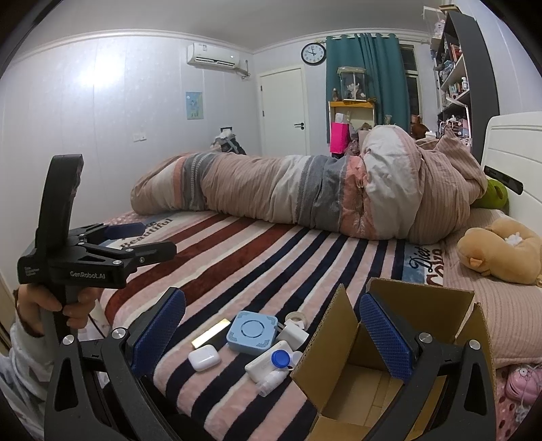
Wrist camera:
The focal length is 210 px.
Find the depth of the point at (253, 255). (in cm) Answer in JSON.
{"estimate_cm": 61.4}
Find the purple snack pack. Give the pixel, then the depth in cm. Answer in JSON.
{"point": null, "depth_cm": null}
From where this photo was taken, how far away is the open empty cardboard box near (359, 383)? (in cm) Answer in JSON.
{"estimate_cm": 23.6}
